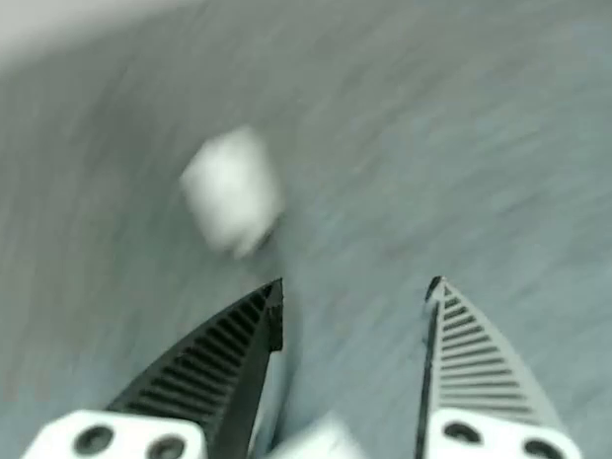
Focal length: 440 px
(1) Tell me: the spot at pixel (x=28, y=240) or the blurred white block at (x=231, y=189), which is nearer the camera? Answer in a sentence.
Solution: That's the blurred white block at (x=231, y=189).
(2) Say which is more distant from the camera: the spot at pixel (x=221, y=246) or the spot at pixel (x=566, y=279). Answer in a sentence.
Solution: The spot at pixel (x=221, y=246) is the farther one.
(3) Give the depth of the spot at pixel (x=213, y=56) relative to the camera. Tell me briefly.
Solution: Around 257 millimetres.
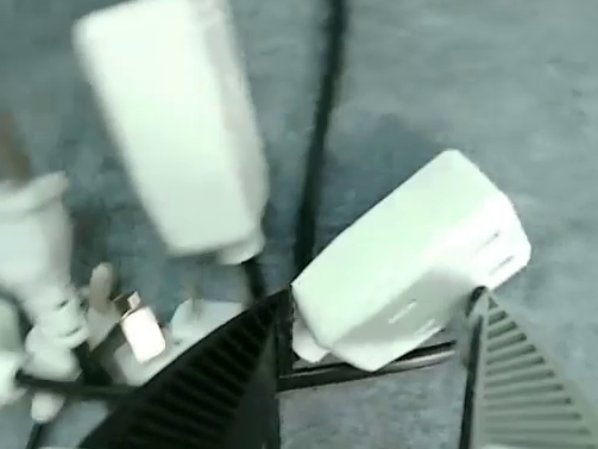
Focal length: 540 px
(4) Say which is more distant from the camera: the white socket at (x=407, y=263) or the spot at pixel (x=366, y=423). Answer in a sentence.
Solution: The spot at pixel (x=366, y=423) is the farther one.
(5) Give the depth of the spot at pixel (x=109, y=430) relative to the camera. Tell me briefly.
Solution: Around 86 millimetres.
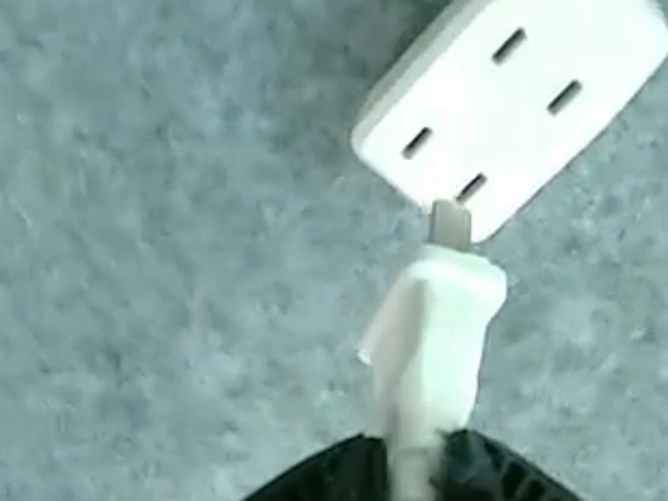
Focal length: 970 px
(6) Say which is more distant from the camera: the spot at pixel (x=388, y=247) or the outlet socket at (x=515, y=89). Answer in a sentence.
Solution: The spot at pixel (x=388, y=247) is the farther one.
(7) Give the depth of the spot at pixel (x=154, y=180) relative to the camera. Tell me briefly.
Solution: Around 192 millimetres.
